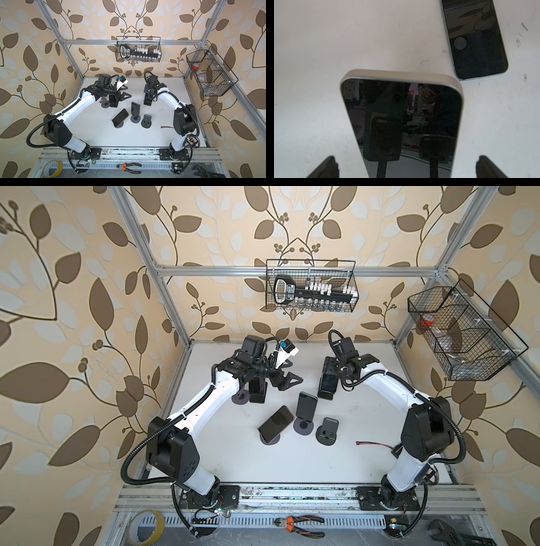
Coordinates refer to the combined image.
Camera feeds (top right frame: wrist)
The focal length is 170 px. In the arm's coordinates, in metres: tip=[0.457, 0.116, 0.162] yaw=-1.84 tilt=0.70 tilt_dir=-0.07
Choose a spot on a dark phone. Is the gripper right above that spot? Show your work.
Dark phone: at (473, 23)
Spot straight below the gripper: (411, 154)
Gap right in the image ≈ 0.076 m
Gap up in the image ≈ 0.145 m
Image right, in the arm's axes = (cos(yaw), sin(yaw)) = (cos(-1.84), sin(-1.84)) = (-0.266, -0.964)
Image up, in the arm's axes = (-sin(yaw), cos(yaw)) = (0.964, -0.266)
Move = gap right × image right + gap up × image up = 0.076 × (-0.266, -0.964) + 0.145 × (0.964, -0.266) = (0.120, -0.112) m
Target = tip + move = (0.457, 0.116) + (0.120, -0.112) = (0.577, 0.004) m
Length of the move = √(0.120² + (-0.112)²) = 0.164 m
Lined up (within 0.02 m)? 0.164 ≥ 0.02, so no
